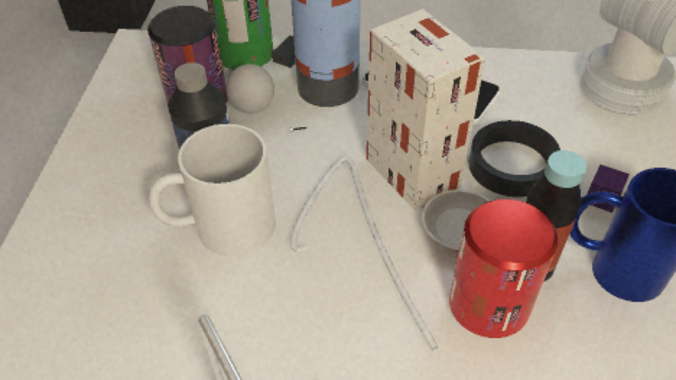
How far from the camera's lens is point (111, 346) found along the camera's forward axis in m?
0.60

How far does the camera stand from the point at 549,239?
537 mm

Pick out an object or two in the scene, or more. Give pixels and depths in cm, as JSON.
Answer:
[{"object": "ball", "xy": [250, 88], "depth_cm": 77.2}, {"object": "mug", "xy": [643, 239], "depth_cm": 57.0}, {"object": "can", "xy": [240, 13], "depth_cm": 80.6}]

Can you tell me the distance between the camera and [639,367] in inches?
22.80

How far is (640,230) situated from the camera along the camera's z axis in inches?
22.36

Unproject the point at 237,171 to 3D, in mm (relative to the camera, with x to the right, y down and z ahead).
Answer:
(-104, -18, 690)

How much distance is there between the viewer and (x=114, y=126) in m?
0.80

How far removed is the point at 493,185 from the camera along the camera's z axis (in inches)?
28.20

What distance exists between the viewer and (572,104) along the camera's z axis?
0.82 metres

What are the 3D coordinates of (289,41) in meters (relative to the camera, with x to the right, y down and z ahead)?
(-0.064, -0.190, 0.888)

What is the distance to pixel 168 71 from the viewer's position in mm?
757
